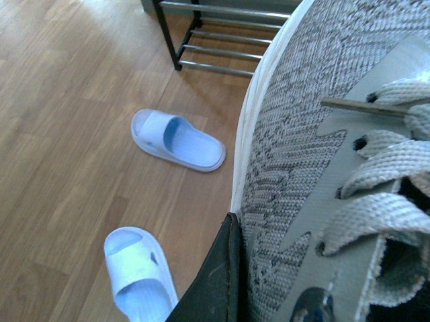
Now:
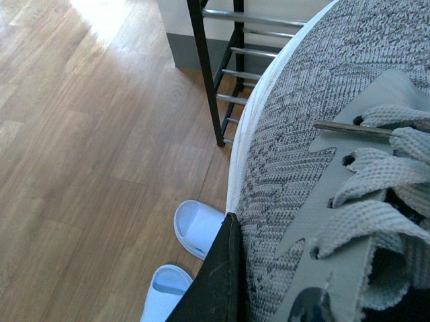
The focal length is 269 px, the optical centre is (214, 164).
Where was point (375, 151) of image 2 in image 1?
moved
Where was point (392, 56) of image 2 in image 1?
moved
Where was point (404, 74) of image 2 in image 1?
moved
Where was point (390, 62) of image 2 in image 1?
moved
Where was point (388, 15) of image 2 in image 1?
out of view
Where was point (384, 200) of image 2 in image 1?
on the gripper
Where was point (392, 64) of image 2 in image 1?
moved
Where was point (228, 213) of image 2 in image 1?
on the gripper
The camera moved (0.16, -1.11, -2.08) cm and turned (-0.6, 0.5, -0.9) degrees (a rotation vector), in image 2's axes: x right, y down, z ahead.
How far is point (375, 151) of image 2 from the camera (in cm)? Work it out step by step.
In image 1: it moved, so can't triangulate
Depth by eye ≈ 6.7 cm
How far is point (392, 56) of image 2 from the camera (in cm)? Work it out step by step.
In image 1: it moved, so can't triangulate
Depth by eye ≈ 8.8 cm
